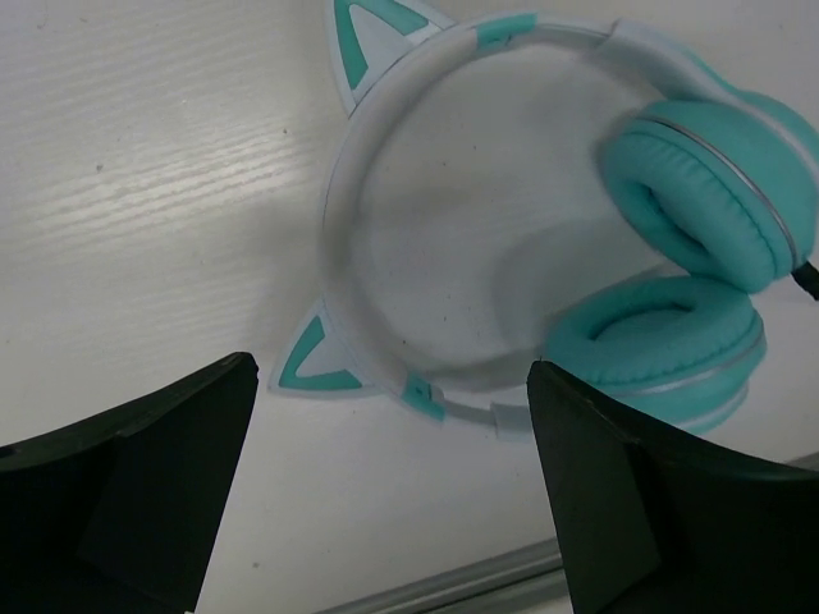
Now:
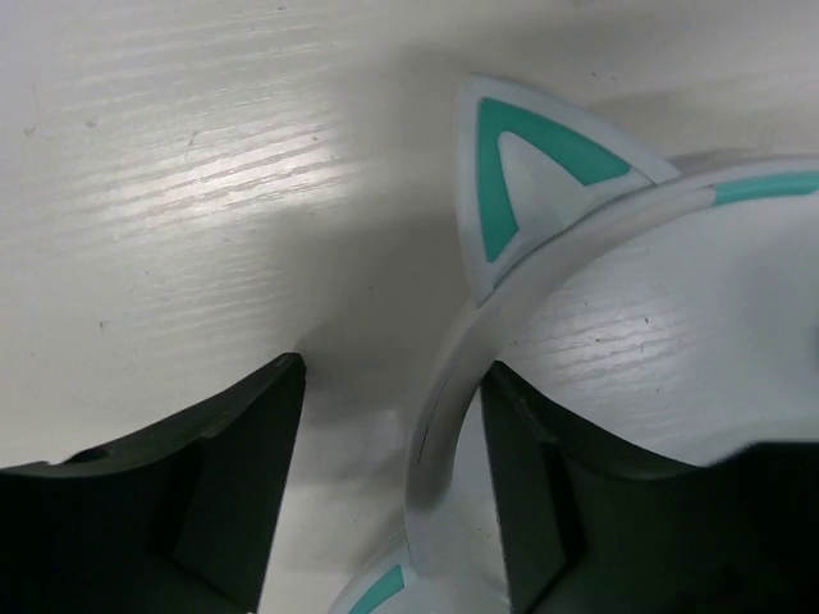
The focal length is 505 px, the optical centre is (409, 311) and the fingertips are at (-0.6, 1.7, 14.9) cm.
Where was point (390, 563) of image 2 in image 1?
[312, 314]
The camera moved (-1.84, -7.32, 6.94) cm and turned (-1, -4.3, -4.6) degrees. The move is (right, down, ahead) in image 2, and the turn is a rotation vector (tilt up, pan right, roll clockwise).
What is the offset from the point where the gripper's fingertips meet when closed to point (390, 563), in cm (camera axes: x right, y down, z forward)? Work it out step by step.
Match in image 1: (312, 314)
Lens distortion: small
With the camera's turn undone = (312, 314) rotated by (1, 4.3, 4.6) degrees = (351, 299)
Parallax in y = 299 − 563 = -264 px
Pixels from centre = 299 − 311 = -12 px
Depth = (focal length × move down − pixels from centre × move ahead) ÷ parallax = (505 × (-7.32) − (-12) × 6.94) ÷ (-264) = (-3696.6 − (-83.28)) ÷ (-264) = -3613.32 ÷ (-264) = 13.7 cm
Right of the camera = (x − centre x) × depth ÷ focal length = (390 − 409) × 13.7 ÷ 505 = -0.5 cm
Down from the camera = (y − centre y) × depth ÷ focal length = (563 − 311) × 13.7 ÷ 505 = 6.8 cm
From the fingertips = (right, down, depth) − fingertips = (-0.5, 6.8, 13.7) − (-0.6, 1.7, 14.9) = (0.1, 5.1, -1.2) cm
Is that point where the fingertips would close? no
